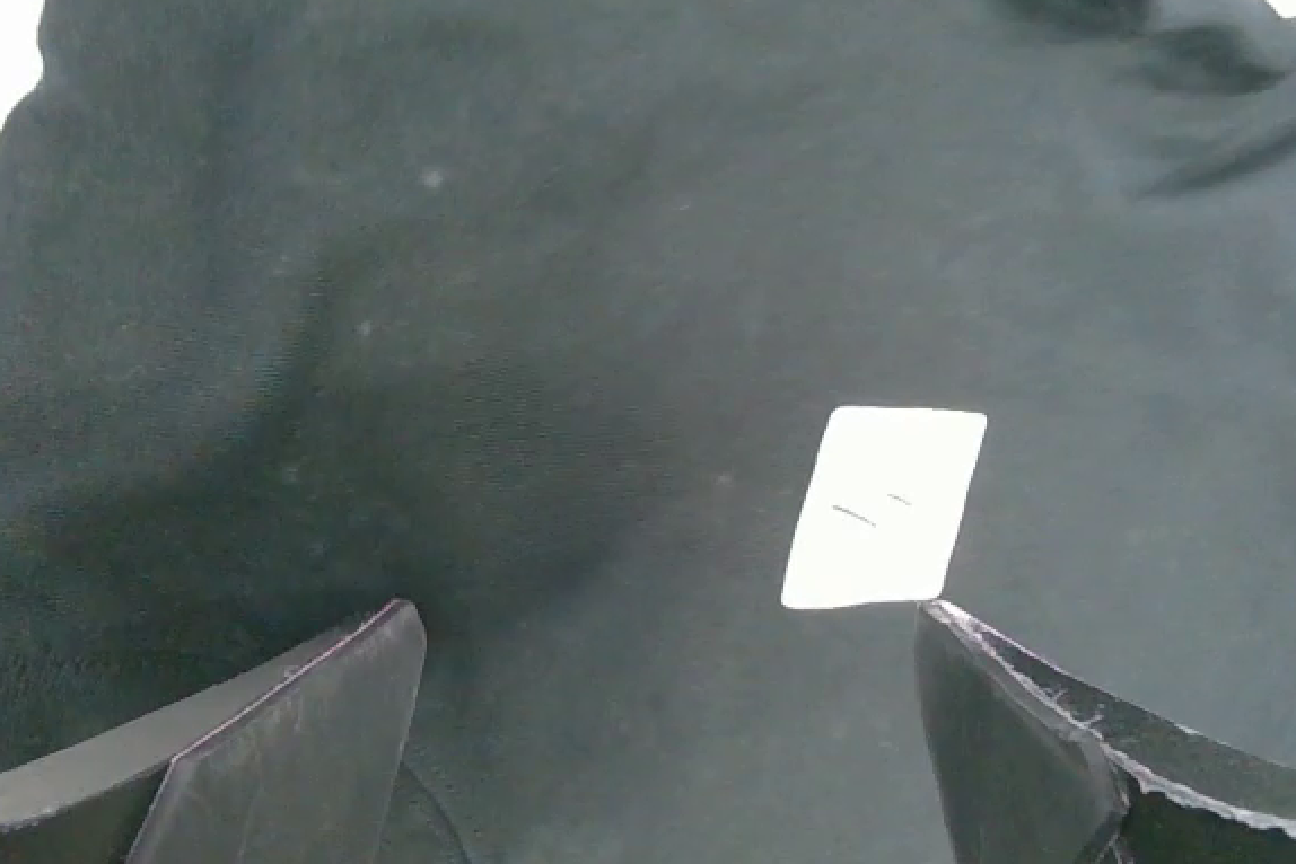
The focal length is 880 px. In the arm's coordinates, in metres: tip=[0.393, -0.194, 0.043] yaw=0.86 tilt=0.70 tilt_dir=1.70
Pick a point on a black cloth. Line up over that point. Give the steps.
Black cloth: at (439, 265)
Where the gripper would land: (592, 553)
Error right in the image ≈ -0.026 m
Error up in the image ≈ 0.057 m
Image right, in the arm's axes = (cos(yaw), sin(yaw)) = (cos(0.86), sin(0.86)) = (0.652, 0.758)
Image up, in the arm's axes = (-sin(yaw), cos(yaw)) = (-0.758, 0.652)
Move = error right · image right + error up · image up = -0.026 · (0.652, 0.758) + 0.057 · (-0.758, 0.652) = (-0.060, 0.017) m
Target = tip + move = (0.393, -0.194) + (-0.060, 0.017) = (0.333, -0.177) m
Distance to move = √((-0.060)² + 0.017²) = 0.062 m
Lined up already (within 0.02 m)? 0.062 ≥ 0.02, so no
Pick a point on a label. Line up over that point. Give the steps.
Label: at (881, 517)
Where the gripper would land: (592, 553)
Error right in the image ≈ 0.075 m
Error up in the image ≈ -0.007 m (as if seen from straight overhead; perspective puts the point's pixel above the landing spot)
Image right, in the arm's axes = (cos(yaw), sin(yaw)) = (cos(0.86), sin(0.86)) = (0.652, 0.758)
Image up, in the arm's axes = (-sin(yaw), cos(yaw)) = (-0.758, 0.652)
Move = error right · image right + error up · image up = 0.075 · (0.652, 0.758) + (-0.007) · (-0.758, 0.652) = (0.054, 0.052) m
Target = tip + move = (0.393, -0.194) + (0.054, 0.052) = (0.447, -0.142) m
Distance to move = √(0.054² + 0.052²) = 0.075 m
Lined up already (within 0.02 m)? 0.075 ≥ 0.02, so no
